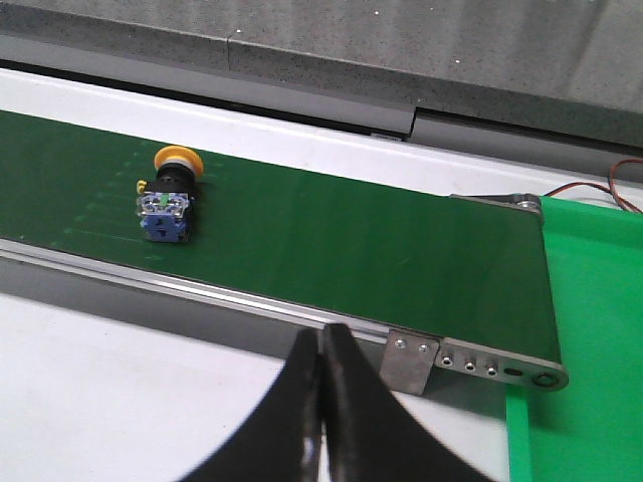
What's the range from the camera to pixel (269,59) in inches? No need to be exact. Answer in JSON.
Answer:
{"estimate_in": 22}
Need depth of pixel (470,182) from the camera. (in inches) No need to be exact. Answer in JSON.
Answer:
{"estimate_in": 22}
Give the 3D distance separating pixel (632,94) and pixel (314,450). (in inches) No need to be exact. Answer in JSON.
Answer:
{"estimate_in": 24}
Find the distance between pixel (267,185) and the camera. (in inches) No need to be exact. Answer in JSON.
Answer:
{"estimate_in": 17}
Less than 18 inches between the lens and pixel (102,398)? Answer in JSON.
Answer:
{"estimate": true}
